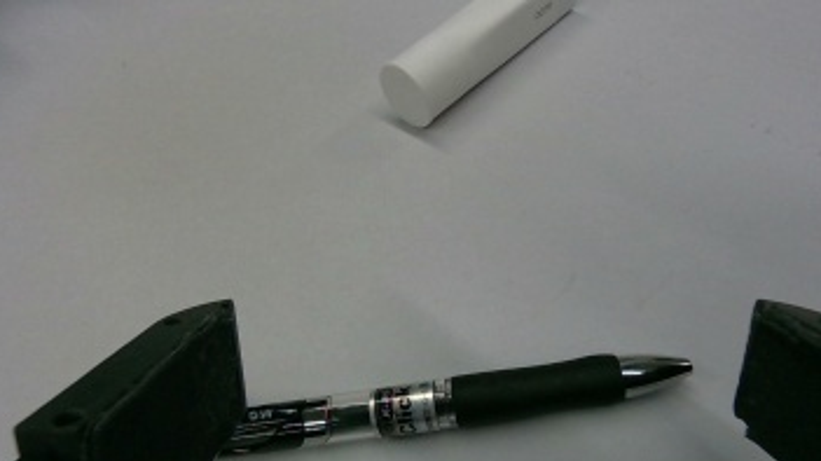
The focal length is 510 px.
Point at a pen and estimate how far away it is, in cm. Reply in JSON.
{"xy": [468, 401], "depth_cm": 11.7}
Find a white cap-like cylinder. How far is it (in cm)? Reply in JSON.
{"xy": [494, 26], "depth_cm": 18.1}
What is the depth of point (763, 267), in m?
0.132
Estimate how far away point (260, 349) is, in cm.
14.5
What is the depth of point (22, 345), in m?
0.163
